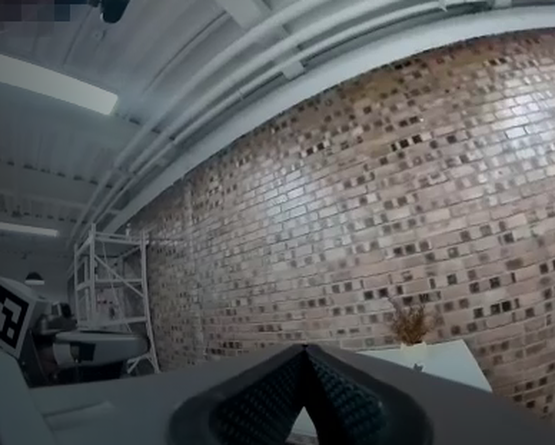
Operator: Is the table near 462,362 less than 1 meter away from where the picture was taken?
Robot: Yep
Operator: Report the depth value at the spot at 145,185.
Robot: 2.69 meters
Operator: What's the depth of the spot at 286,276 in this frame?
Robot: 1.27 meters
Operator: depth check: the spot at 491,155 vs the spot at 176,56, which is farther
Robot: The spot at 176,56
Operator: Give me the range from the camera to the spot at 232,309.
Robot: 1.47 meters
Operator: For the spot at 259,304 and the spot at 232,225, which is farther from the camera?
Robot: The spot at 232,225
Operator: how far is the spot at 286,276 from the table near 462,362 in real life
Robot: 0.98 meters
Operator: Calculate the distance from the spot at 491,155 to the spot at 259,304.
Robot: 1.56 meters
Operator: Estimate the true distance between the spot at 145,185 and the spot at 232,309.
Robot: 2.18 meters
